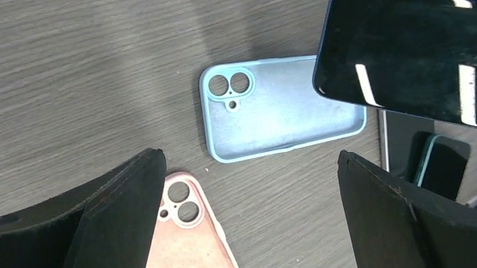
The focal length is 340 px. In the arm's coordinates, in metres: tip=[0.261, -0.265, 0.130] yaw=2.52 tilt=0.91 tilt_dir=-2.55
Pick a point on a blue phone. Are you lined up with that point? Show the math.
Blue phone: at (425, 51)
Spot straight below the gripper: (189, 134)
Offset right in the picture ≈ 0.098 m
Offset up in the picture ≈ 0.052 m
Picture right, in the arm's axes = (cos(yaw), sin(yaw)) = (cos(2.52), sin(2.52)) = (-0.813, 0.582)
Picture up, in the arm's axes = (-sin(yaw), cos(yaw)) = (-0.582, -0.813)
Move = offset right * picture right + offset up * picture up = 0.098 * (-0.813, 0.582) + 0.052 * (-0.582, -0.813) = (-0.110, 0.015) m
Target = tip + move = (0.261, -0.265) + (-0.110, 0.015) = (0.151, -0.250) m
Distance to move = sqrt((-0.110)^2 + 0.015^2) = 0.111 m
Lined up (within 0.02 m)? 0.111 >= 0.02, so no
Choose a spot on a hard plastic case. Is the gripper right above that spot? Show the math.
Hard plastic case: at (279, 116)
Spot straight below the gripper: (189, 134)
Offset right in the picture ≈ 0.077 m
Offset up in the picture ≈ 0.013 m
Picture right, in the arm's axes = (cos(yaw), sin(yaw)) = (cos(2.52), sin(2.52)) = (-0.813, 0.582)
Picture up, in the arm's axes = (-sin(yaw), cos(yaw)) = (-0.582, -0.813)
Move = offset right * picture right + offset up * picture up = 0.077 * (-0.813, 0.582) + 0.013 * (-0.582, -0.813) = (-0.070, 0.034) m
Target = tip + move = (0.261, -0.265) + (-0.070, 0.034) = (0.191, -0.231) m
Distance to move = sqrt((-0.070)^2 + 0.034^2) = 0.078 m
Lined up (within 0.02 m)? 0.078 >= 0.02, so no
